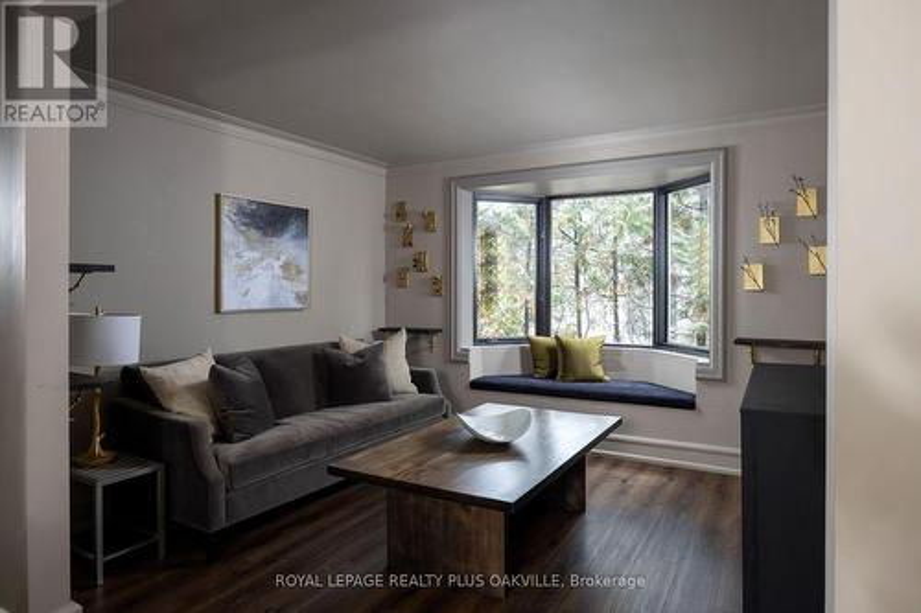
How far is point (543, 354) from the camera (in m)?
4.605
